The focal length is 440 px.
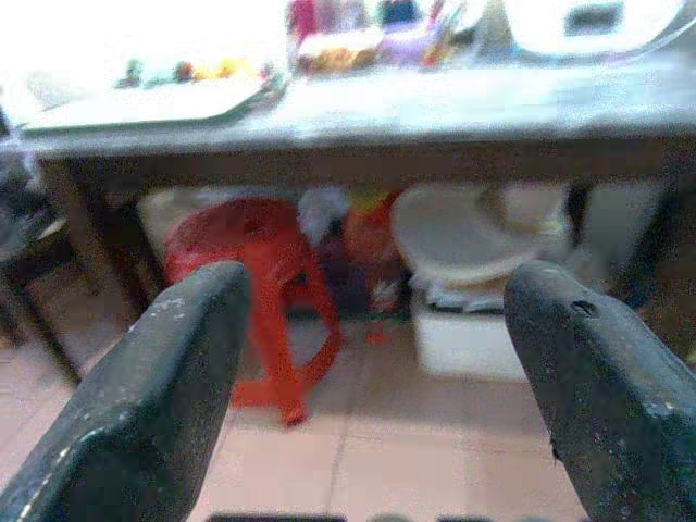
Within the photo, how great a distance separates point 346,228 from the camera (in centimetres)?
123.6

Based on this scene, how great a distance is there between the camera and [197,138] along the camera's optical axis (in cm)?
62.5

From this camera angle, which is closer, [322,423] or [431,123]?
[431,123]

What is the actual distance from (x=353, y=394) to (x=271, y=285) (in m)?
0.390

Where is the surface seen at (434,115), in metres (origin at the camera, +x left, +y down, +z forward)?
(-0.109, -0.193, 0.599)

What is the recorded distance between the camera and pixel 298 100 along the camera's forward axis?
0.760m

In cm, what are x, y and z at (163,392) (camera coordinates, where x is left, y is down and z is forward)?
(2.6, 1.8, 6.1)

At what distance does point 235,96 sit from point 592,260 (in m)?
0.849

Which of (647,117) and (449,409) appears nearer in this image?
(647,117)

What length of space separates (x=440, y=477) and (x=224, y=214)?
709mm

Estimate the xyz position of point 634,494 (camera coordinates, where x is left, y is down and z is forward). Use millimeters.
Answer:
(-38, 32, 61)

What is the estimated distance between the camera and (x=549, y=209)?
3.589 feet

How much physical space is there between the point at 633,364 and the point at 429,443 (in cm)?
98.7

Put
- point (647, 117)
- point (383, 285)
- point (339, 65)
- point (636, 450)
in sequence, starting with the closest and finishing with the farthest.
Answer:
1. point (636, 450)
2. point (647, 117)
3. point (339, 65)
4. point (383, 285)

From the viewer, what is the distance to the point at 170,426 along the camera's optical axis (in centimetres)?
6.2

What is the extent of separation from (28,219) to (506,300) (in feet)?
4.097

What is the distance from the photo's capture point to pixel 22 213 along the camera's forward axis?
105.0 cm

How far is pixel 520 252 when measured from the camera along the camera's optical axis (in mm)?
1013

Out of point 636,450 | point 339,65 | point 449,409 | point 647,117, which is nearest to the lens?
point 636,450

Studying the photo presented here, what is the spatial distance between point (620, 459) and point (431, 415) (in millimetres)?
1018

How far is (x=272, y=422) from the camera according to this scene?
3.437 ft

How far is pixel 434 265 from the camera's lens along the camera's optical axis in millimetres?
1011

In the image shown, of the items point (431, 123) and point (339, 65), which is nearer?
point (431, 123)
